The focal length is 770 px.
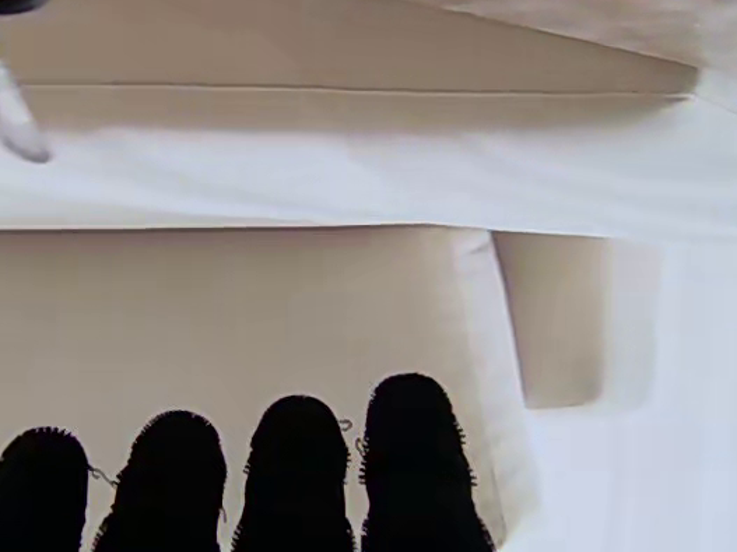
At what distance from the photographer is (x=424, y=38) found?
1.637 feet

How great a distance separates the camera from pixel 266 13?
0.452m

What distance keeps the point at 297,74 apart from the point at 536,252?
213 millimetres

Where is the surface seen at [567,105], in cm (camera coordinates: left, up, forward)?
(-13.2, 11.4, 55.4)

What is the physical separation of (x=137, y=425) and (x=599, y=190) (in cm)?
36.1

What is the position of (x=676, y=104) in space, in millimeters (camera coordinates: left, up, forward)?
(-224, 125, 610)

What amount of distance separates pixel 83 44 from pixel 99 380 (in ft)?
0.595

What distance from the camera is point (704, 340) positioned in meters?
0.630

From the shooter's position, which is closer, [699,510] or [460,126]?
[460,126]

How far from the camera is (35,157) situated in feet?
1.260

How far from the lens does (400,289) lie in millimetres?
505

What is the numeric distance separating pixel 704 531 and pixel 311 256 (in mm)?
413

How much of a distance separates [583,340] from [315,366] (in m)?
0.213

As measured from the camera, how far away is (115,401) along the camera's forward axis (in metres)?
0.415

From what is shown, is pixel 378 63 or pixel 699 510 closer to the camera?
pixel 378 63

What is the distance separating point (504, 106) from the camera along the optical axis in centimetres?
52.7

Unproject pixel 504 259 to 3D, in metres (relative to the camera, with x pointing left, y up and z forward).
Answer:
(-0.091, 0.010, 0.547)

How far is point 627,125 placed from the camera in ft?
1.917

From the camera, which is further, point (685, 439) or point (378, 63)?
point (685, 439)

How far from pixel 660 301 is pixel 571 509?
6.75 inches

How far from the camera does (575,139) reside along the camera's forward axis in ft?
1.835
